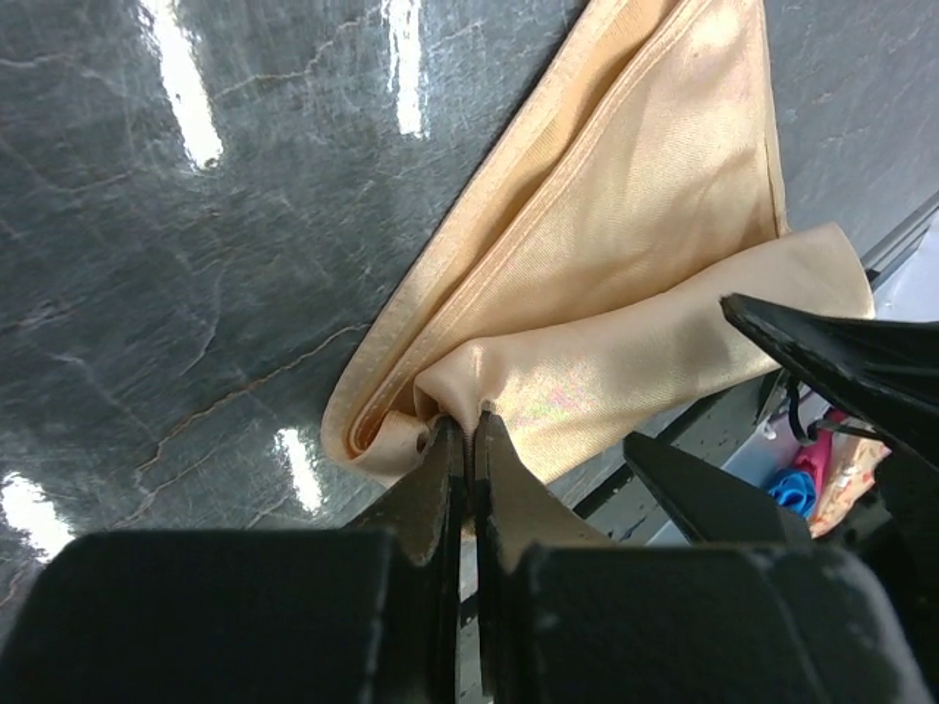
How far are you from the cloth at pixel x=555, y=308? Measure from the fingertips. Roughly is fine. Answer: 4 cm
